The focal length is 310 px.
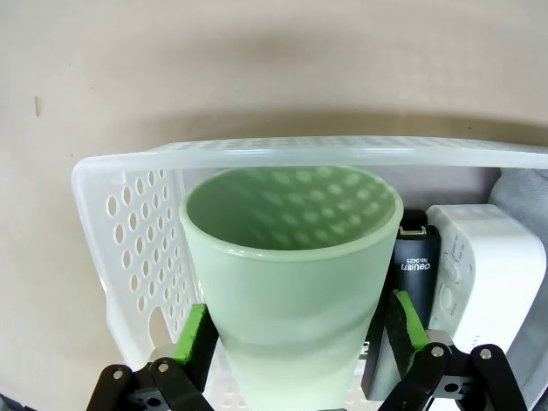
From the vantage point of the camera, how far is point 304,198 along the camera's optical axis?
0.12 m

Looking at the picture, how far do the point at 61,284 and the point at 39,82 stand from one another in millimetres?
159

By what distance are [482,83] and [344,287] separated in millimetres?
160

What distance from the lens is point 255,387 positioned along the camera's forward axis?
0.415 feet

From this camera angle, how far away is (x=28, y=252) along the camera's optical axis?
20.3 centimetres

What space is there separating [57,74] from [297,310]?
19.5cm

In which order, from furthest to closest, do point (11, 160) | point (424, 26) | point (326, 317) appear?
point (11, 160) > point (424, 26) > point (326, 317)

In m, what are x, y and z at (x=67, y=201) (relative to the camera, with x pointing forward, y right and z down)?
(0.187, -0.143, -0.005)

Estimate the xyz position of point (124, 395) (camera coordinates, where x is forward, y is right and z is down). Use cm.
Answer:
(7.8, -4.7, 5.9)

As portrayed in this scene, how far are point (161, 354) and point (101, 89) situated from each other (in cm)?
15.0

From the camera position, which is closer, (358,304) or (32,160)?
(358,304)

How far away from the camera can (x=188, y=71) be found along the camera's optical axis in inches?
6.24

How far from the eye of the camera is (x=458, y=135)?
6.64 inches

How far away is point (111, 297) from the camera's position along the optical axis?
4.85 inches

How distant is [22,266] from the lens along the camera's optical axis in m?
0.21

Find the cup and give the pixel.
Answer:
(291, 257)

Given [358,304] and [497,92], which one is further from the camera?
[497,92]

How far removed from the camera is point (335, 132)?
0.560 ft
